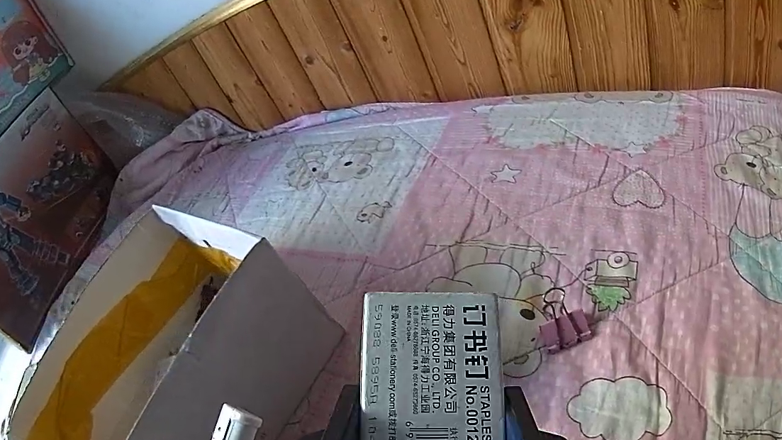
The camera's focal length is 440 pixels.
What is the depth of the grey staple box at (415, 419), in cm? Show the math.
Physical size ~ 3.6 cm
Edge pixels: (361, 419), (503, 419)
Apparent size = 503 - 361 = 142 px
Depth = focal length * physical size / apparent size = 440 * 3.6 / 142 = 11.2 cm
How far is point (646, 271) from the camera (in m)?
0.29
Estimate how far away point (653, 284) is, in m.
0.29
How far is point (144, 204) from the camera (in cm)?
64.4
